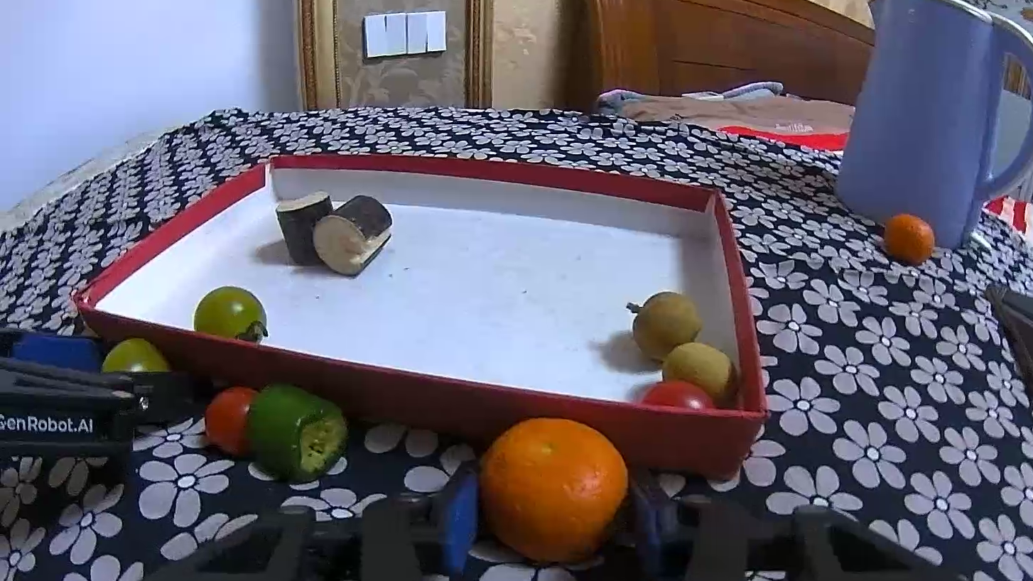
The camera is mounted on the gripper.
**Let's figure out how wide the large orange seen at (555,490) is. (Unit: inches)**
1.5

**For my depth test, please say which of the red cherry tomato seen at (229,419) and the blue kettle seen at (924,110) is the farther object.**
blue kettle

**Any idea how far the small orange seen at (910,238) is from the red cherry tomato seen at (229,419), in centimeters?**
44.0

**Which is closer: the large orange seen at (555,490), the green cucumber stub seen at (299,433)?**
large orange

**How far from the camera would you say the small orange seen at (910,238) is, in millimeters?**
334

